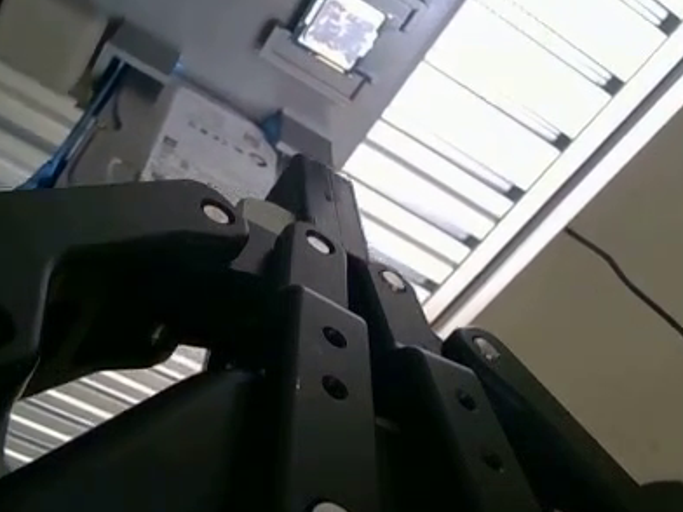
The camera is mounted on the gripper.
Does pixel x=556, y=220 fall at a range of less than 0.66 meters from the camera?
Yes
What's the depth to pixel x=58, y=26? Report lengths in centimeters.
Relative to the camera, pixel x=58, y=26 sits at a depth of 20.0 centimeters.
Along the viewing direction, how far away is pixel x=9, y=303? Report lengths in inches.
Along the camera's viewing axis, pixel x=9, y=303 is 2.8 inches out.
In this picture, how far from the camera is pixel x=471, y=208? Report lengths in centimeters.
The camera is separated from pixel x=471, y=208 by 41.4 centimeters.
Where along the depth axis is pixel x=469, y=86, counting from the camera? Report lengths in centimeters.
The camera sees pixel x=469, y=86 at a depth of 37.0 centimeters.
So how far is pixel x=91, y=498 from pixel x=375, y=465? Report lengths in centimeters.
A string stretched from pixel x=91, y=498 to pixel x=375, y=465 would measure 2.9 centimeters.
